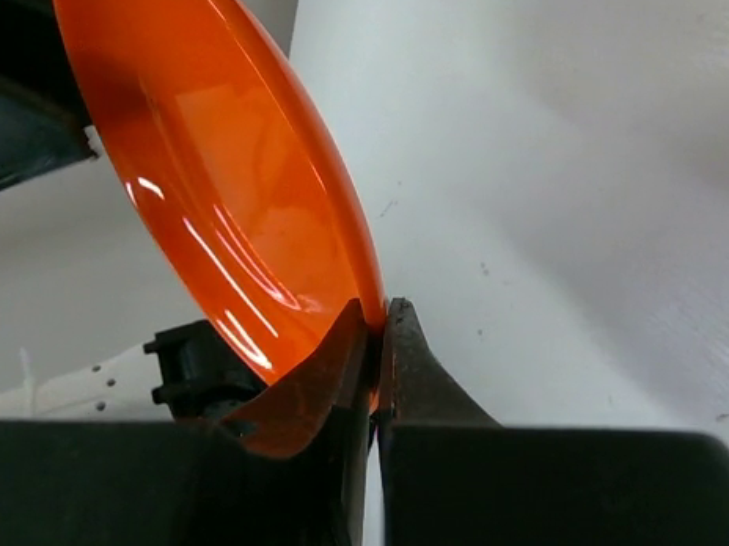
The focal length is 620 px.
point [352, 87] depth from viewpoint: 53.0cm
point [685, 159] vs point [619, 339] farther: Point [619, 339]
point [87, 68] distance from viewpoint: 20.6cm
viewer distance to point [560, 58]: 31.5cm
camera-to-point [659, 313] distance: 27.2cm
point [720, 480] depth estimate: 3.2cm
